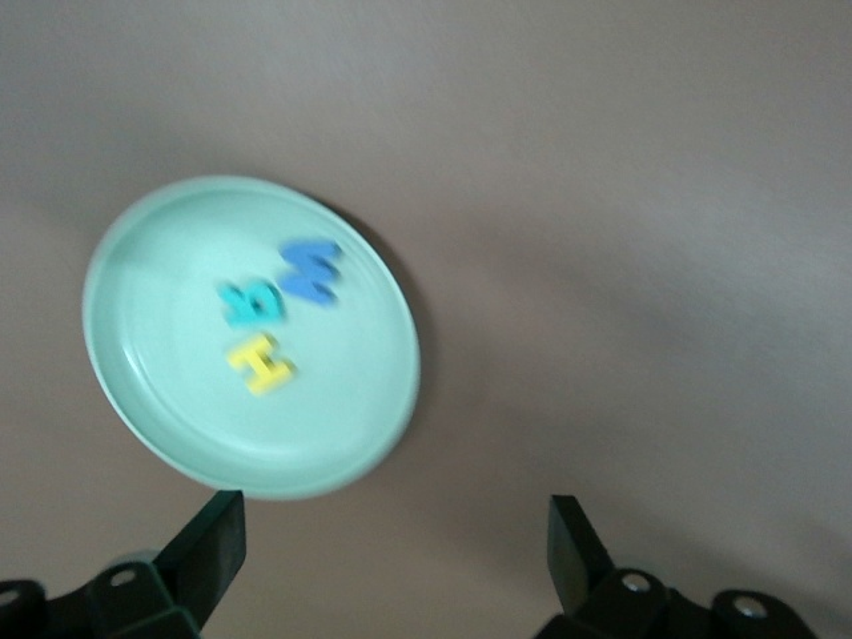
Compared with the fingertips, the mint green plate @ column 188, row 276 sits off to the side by one hundred thirty-eight millimetres to the left.
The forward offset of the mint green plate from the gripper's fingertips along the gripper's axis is one hundred fifty-seven millimetres.
